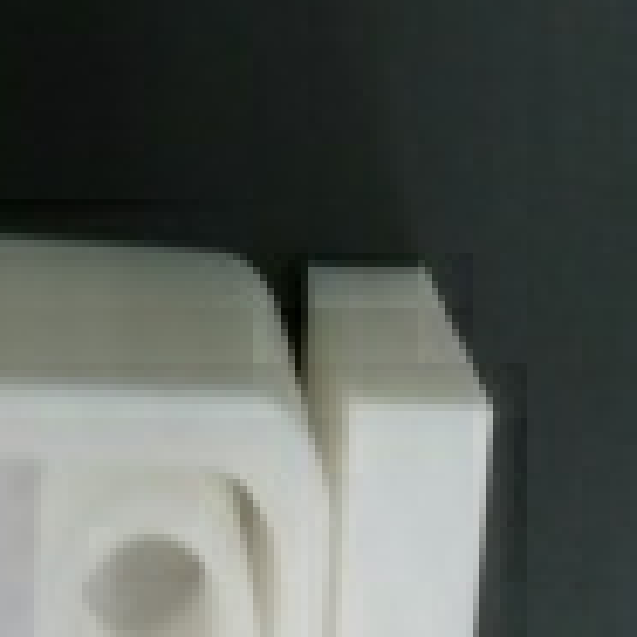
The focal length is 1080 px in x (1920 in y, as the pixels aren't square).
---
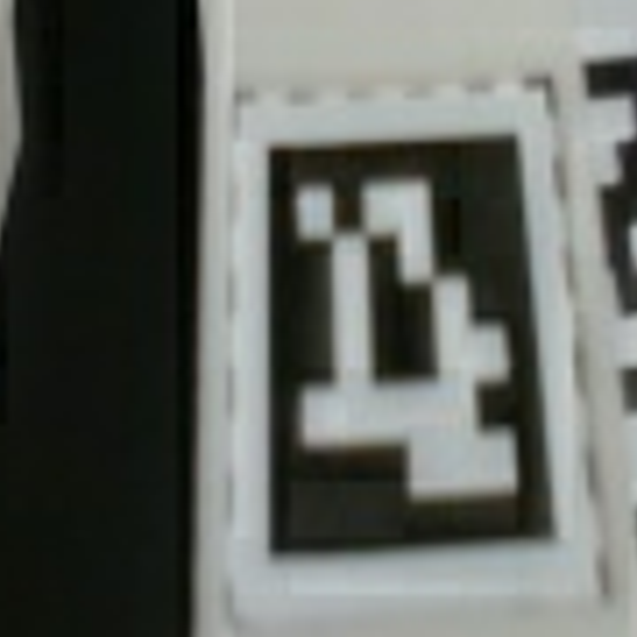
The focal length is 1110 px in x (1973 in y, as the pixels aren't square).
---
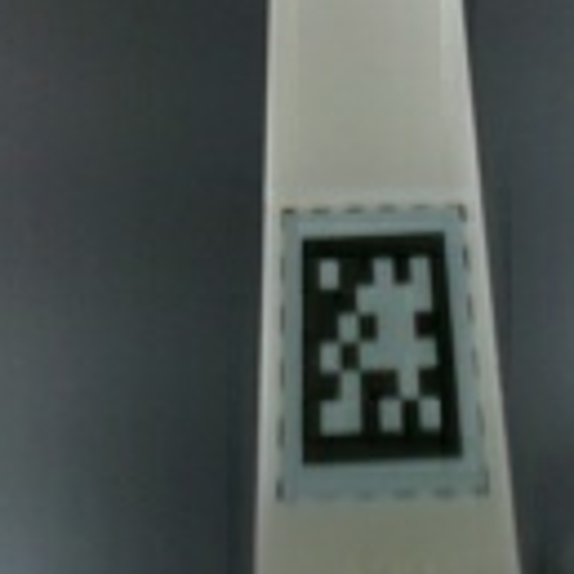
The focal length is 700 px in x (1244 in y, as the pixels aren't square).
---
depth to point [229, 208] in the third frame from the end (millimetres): 179
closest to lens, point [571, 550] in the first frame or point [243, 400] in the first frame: point [243, 400] in the first frame
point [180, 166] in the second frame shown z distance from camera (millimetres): 231
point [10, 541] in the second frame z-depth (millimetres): 205
